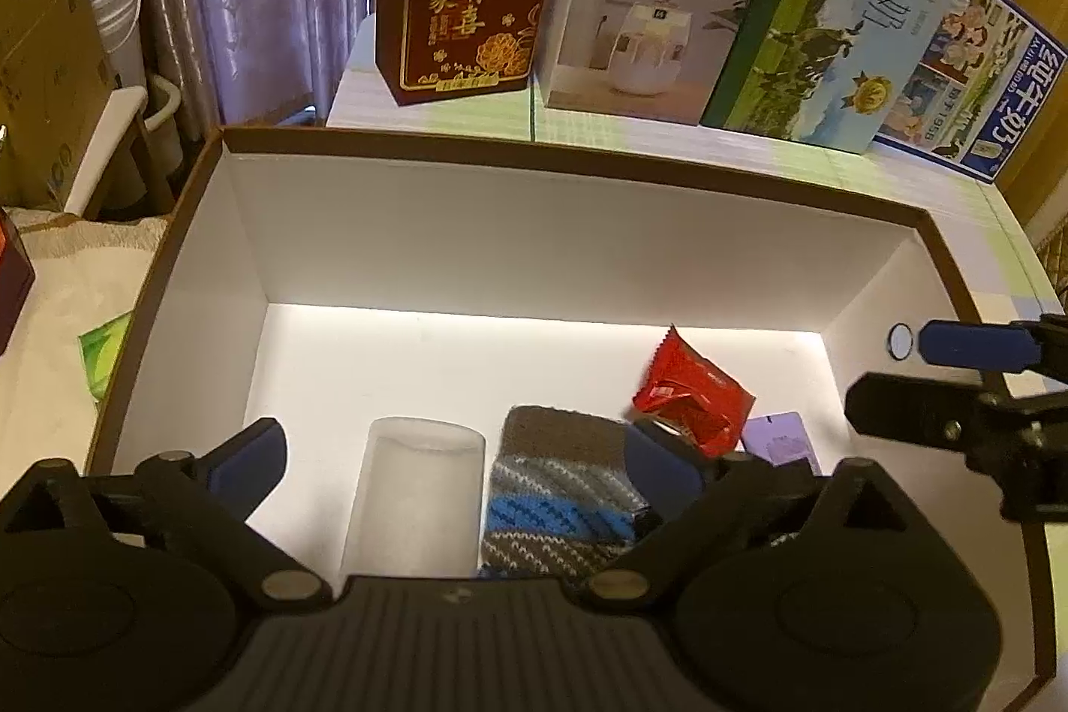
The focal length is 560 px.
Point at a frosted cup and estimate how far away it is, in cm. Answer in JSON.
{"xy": [415, 503], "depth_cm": 22.0}
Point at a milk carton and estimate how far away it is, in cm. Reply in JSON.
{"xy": [839, 22], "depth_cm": 32.8}
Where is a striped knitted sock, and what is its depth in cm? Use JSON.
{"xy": [561, 503], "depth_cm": 21.4}
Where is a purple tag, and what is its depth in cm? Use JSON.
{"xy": [783, 439], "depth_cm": 25.6}
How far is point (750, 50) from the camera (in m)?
0.361
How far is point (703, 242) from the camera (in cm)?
23.9
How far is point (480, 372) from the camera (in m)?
0.276
